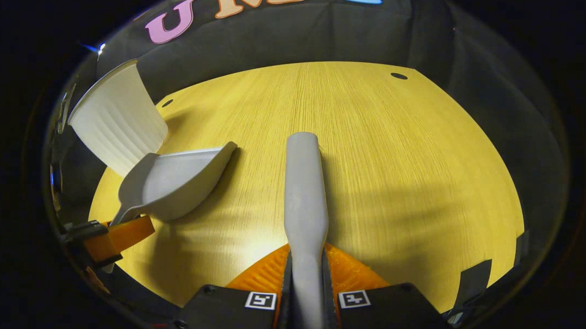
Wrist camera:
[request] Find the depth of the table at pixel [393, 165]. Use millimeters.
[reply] 197mm.
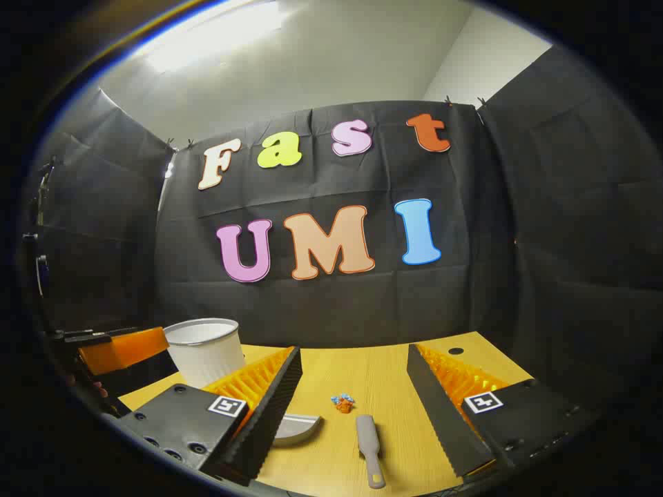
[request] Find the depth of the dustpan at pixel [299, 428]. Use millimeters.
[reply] 322mm.
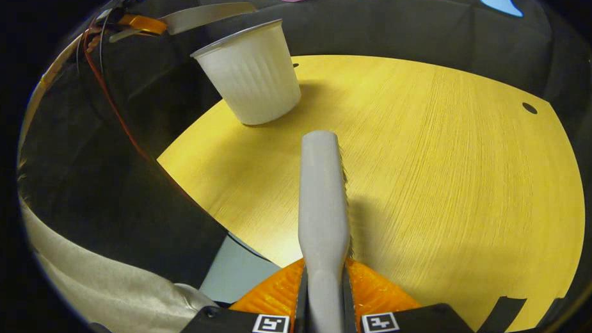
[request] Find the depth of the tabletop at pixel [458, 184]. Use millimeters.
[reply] 195mm.
